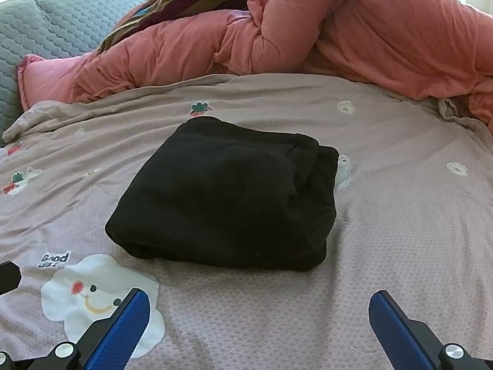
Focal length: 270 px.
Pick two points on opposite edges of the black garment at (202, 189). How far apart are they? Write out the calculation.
True size ≈ 19.6 cm
Endpoints: (131, 182), (334, 203)
Size in pixels = √((334 − 131)² + (203 − 182)²) = 204 px
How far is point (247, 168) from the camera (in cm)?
22.7
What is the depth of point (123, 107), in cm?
57.6
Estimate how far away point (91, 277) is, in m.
0.223
